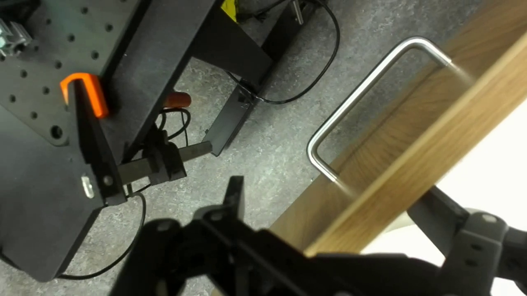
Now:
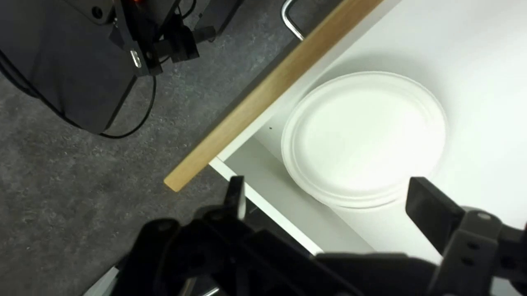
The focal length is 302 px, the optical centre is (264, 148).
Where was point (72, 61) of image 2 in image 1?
[25, 191]
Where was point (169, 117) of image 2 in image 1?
hidden
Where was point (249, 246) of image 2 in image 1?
on the gripper
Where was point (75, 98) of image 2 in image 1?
[23, 235]
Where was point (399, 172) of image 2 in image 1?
out of view
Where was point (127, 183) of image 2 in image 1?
out of view
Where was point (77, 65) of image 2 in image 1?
[30, 195]
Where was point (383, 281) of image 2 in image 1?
on the gripper
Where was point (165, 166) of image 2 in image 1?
hidden
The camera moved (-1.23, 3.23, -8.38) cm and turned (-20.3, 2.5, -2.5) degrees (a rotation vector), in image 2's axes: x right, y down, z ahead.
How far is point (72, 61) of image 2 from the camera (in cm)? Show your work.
In image 1: (25, 191)
Lens distortion: small
With the camera's turn undone = (25, 191) rotated by (20.3, -2.5, 2.5) degrees = (-2, 71)
Shift in x = -2 - 72 = -74 px
Pixels from centre = -2 - 264 = -266 px
Depth = (focal length * move right - pixels from centre * move ahead) / shift = (302 * (-1.23) - (-266) * (-8.38)) / (-74) = (-371.46 - 2229.08) / (-74) = -2600.54 / (-74) = 35.1 cm
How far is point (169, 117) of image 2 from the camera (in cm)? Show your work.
In image 1: hidden, so can't triangulate
Depth ≈ 121.2 cm
